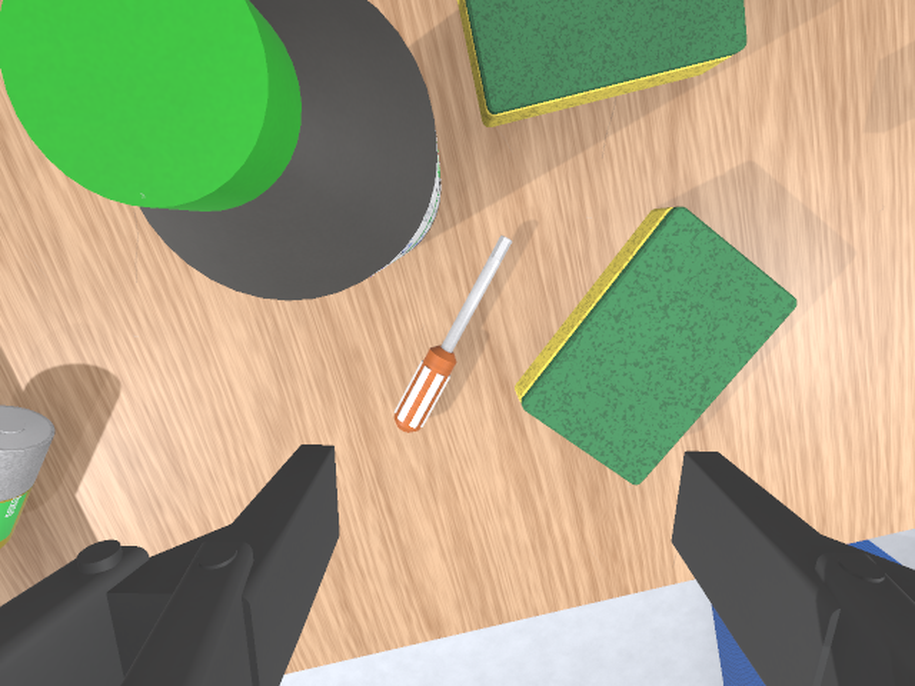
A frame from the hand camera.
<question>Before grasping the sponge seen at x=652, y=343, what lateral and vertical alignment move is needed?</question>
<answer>6.9 centimeters right and 0.6 centimeters up</answer>
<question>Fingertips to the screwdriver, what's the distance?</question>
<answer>11.5 centimeters</answer>
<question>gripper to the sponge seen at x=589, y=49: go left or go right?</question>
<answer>right</answer>
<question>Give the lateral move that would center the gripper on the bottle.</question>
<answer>3.6 centimeters left</answer>
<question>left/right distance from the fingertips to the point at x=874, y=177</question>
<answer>17.1 centimeters right</answer>
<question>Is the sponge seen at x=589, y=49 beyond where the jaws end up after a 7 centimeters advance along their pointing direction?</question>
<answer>yes</answer>
